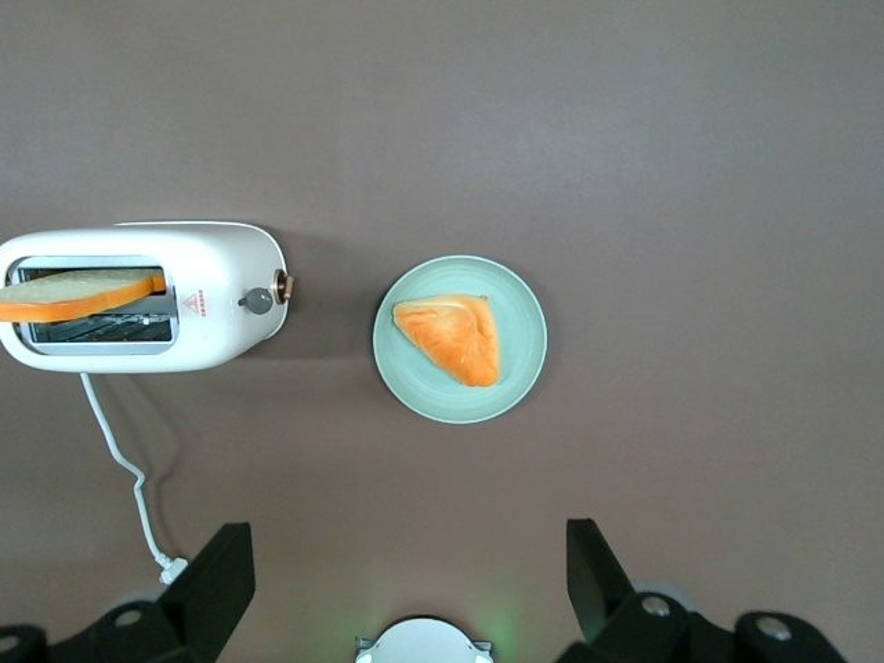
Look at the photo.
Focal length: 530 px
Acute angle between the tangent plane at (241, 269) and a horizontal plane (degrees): 86 deg
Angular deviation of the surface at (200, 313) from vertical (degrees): 90 deg
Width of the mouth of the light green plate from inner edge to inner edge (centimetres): 17.7 centimeters
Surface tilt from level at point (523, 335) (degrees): 15 deg
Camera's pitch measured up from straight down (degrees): 13 deg
